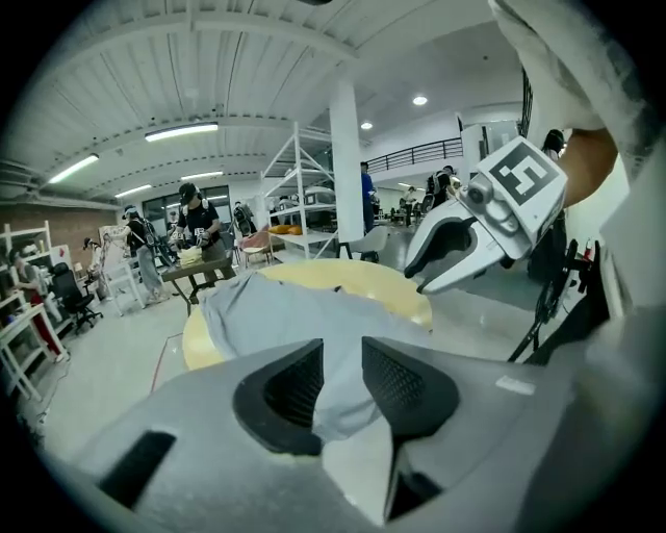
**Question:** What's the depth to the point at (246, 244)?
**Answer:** 2.94 m.

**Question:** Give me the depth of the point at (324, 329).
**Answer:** 0.24 m.

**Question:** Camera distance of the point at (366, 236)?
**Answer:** 1.47 m.

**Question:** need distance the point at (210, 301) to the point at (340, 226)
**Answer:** 1.73 m.

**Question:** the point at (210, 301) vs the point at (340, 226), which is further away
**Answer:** The point at (340, 226).

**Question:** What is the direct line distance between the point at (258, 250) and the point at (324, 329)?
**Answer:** 2.64 m.

